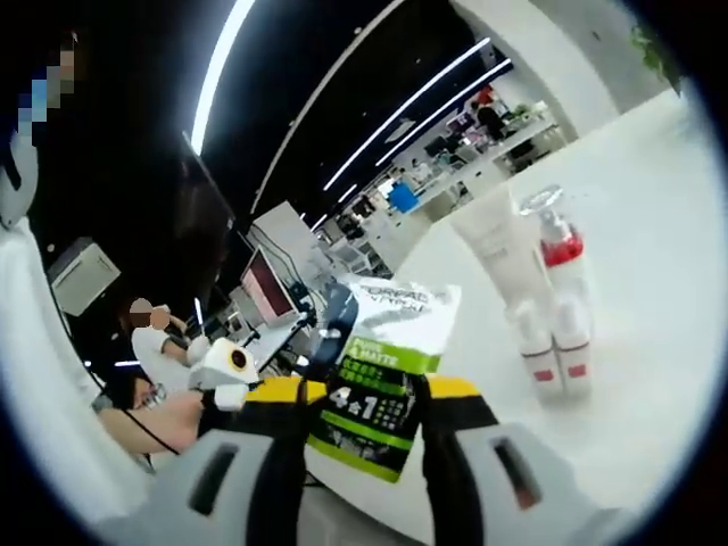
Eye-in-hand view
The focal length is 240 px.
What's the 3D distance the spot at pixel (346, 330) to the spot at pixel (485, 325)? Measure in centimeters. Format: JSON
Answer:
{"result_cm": 24.9}
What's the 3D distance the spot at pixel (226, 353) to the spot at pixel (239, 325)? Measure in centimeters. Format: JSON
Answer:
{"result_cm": 157.2}
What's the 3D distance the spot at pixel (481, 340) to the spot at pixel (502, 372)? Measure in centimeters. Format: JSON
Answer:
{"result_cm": 7.7}
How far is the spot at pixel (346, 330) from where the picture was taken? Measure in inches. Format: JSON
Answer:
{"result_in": 6.7}
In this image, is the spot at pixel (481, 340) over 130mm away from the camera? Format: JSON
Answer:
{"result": true}
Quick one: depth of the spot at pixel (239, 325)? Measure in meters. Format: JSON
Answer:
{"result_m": 1.564}
